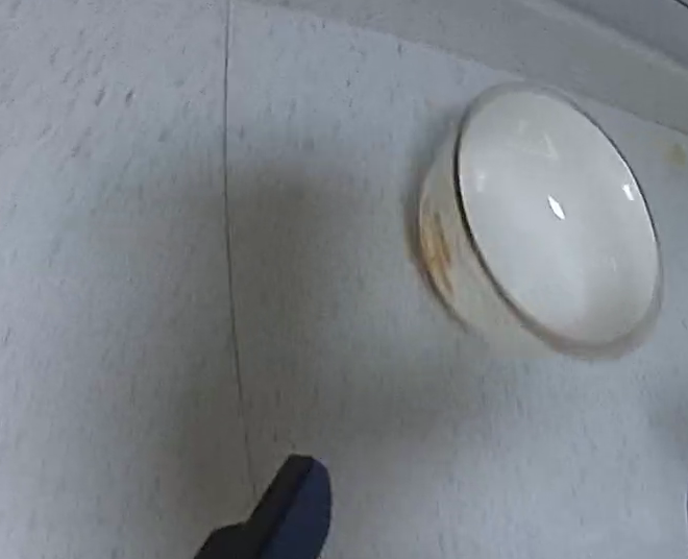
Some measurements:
Tell me how far into the scene the spot at pixel (32, 69) sits, measured from the camera. Roughly is fine.
Answer: Depth: 0.24 m.
What's the z-distance of the spot at pixel (389, 130) from the camera? Roughly is fine.
Answer: Close to 0.32 m.
Compared with the spot at pixel (121, 181), is the spot at pixel (519, 254) farther from the camera? Write 1 for yes and 0 for no.
Answer: 1
From where this photo was taken, how far away is the spot at pixel (606, 76)? Roughly is fine.
Answer: 0.40 m from the camera.
Compute the depth of the spot at pixel (511, 0) in camera coordinates. Roughly is fine.
Answer: Maybe 0.33 m.
what depth is the spot at pixel (369, 527) at
Roughly is fine.
Answer: It's 0.25 m away.
How far from the spot at pixel (369, 527) is the spot at pixel (606, 76)? Roughly is fine.
Answer: Estimated: 0.33 m.
what is distance between the spot at pixel (121, 181) and the spot at pixel (389, 130)
Roughly is fine.
Answer: approx 0.14 m
